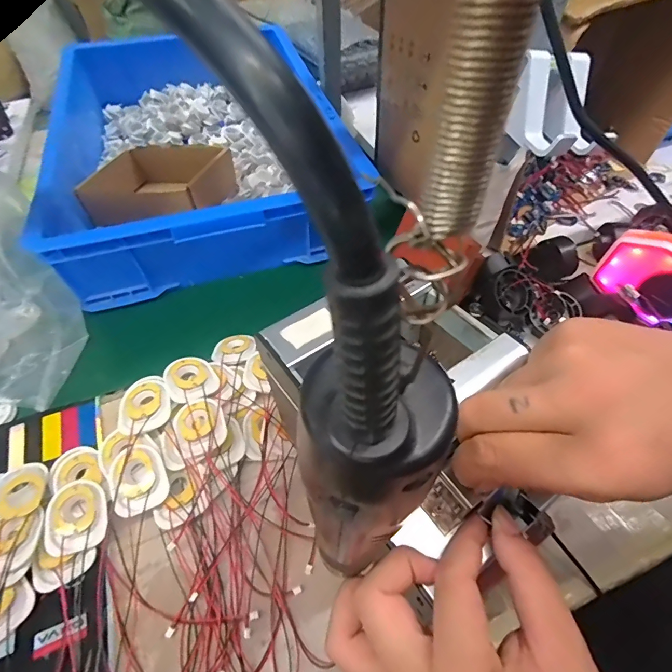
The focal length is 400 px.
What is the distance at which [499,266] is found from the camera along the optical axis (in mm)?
483

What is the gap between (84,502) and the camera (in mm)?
357

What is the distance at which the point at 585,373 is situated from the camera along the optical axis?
180 millimetres

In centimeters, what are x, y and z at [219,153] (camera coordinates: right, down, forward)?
(-16.2, -25.2, 55.5)

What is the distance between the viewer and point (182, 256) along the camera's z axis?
1.742 feet

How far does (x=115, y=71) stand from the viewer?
797 mm

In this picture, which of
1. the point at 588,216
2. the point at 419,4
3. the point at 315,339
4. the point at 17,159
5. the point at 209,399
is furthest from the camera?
the point at 17,159

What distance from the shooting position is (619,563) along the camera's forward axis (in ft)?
1.16

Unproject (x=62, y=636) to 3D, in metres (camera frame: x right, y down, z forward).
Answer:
(-0.210, 0.230, 0.303)

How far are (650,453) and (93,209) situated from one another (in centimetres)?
61.6

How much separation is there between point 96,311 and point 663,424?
57.1 centimetres

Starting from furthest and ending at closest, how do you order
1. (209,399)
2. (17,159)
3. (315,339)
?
(17,159)
(209,399)
(315,339)

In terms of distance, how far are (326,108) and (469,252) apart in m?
0.37

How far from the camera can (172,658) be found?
0.967 ft

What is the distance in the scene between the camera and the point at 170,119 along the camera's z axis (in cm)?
76.1

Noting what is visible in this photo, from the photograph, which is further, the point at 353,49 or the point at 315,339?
the point at 353,49

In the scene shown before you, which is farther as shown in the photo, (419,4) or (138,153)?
(138,153)

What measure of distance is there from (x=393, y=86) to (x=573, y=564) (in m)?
0.55

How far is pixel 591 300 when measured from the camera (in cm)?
45.5

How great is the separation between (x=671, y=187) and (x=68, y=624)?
2.847 feet

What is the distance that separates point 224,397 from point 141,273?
0.727ft

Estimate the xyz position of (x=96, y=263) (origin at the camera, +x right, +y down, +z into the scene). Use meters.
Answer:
(-0.284, -0.085, 0.474)

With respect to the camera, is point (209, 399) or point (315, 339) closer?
point (315, 339)
